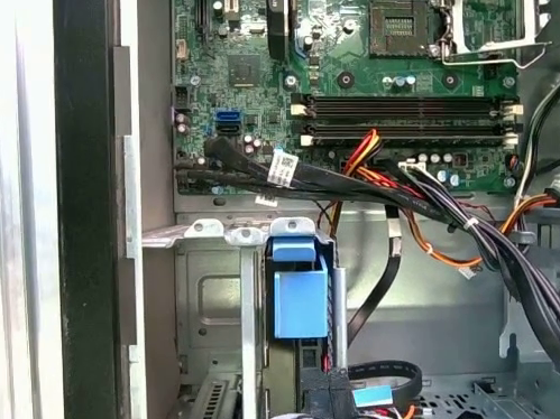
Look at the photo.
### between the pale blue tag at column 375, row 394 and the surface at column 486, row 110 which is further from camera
the surface at column 486, row 110

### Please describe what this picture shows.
The picture shows the inside of an open metal computer case, with a green circuit board at the top, bundles of black and coloured cables, and blue plastic parts near the lower centre.

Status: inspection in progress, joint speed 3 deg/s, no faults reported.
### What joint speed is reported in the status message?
3 deg/s

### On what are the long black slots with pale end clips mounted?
On the green circuit board

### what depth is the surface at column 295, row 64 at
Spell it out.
thirty-one centimetres

